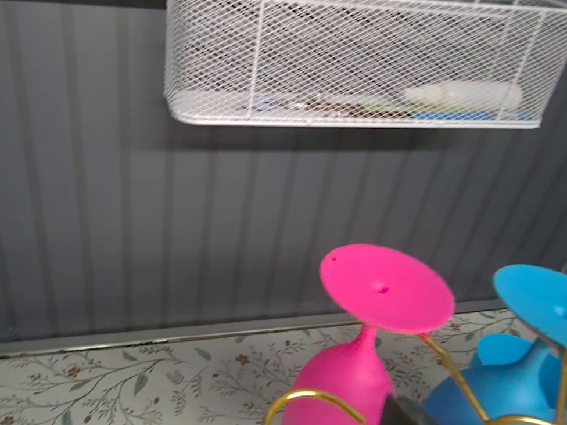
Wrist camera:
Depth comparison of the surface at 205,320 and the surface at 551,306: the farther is the surface at 205,320.
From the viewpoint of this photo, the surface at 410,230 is 0.692 metres away.
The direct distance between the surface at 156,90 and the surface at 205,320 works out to 0.366 metres.
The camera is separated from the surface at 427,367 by 0.649 metres.
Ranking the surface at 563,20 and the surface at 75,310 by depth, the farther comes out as the surface at 75,310.
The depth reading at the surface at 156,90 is 0.430 metres.
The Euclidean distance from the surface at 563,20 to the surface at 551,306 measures 0.270 metres.
